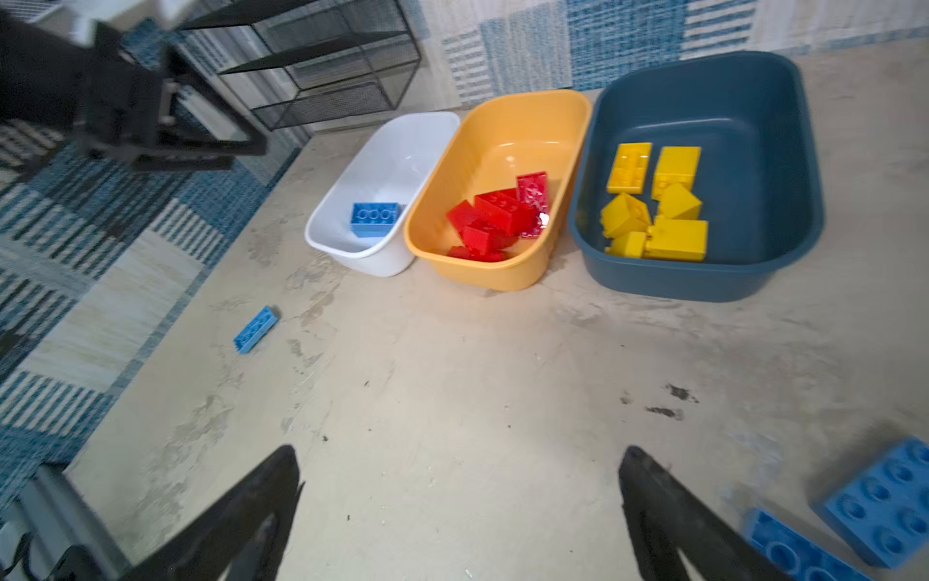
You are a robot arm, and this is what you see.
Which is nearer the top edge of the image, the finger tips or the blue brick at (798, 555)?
The finger tips

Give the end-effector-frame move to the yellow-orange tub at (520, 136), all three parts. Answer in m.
Right: 0.090 m, up: 0.058 m, forward: 0.424 m

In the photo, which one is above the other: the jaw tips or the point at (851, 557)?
The jaw tips

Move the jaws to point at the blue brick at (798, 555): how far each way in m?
Right: 0.186 m, down: 0.114 m

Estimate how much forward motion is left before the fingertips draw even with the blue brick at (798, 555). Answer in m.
0.033 m

